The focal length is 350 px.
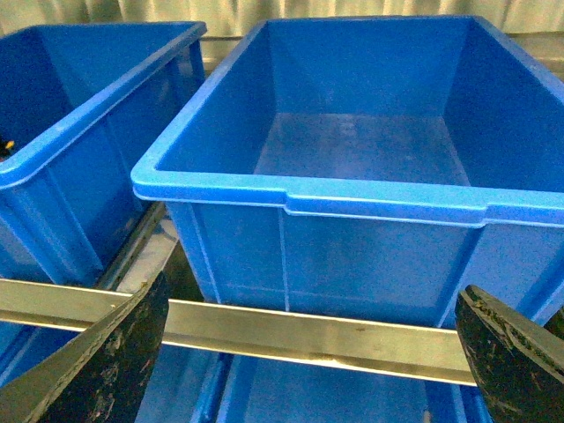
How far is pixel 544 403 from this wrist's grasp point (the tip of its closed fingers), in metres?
0.056

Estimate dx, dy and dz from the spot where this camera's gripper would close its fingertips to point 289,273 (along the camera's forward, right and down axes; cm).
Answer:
(19.4, -0.2, 2.7)

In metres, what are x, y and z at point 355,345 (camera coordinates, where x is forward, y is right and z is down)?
(0.317, 0.066, 0.118)

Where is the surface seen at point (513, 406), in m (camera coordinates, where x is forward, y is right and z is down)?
(0.077, 0.051, 0.043)

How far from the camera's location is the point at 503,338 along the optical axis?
79 millimetres

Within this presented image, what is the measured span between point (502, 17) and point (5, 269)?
96.5 cm

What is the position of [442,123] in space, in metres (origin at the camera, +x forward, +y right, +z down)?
(0.640, 0.294, -0.167)

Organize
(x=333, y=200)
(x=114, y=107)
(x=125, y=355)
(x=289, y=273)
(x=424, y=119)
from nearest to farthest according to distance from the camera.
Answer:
(x=125, y=355), (x=333, y=200), (x=289, y=273), (x=114, y=107), (x=424, y=119)

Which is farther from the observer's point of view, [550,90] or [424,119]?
[424,119]

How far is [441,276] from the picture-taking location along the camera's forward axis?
0.260m

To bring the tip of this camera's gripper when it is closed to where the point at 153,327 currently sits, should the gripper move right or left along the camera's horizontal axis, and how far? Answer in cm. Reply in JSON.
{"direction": "left", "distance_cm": 4.1}

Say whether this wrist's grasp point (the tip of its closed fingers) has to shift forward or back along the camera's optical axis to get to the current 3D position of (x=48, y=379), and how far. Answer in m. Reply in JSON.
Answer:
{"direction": "back", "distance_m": 0.038}

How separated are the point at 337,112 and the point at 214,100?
36.6cm

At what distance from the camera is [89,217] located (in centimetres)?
36.7

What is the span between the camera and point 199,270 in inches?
12.27

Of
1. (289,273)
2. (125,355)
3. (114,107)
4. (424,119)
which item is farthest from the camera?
(424,119)

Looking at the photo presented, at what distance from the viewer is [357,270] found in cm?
27.5

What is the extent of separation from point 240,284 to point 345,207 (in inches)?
5.85

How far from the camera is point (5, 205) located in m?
0.288

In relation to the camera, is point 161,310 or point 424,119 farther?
point 424,119

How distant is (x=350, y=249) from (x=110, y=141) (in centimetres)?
29.2

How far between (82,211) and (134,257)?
0.078 metres

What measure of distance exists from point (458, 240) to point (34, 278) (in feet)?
1.346

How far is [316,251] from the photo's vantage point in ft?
0.873

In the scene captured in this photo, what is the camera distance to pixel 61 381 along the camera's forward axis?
2.45 inches

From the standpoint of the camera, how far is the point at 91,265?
1.279 ft
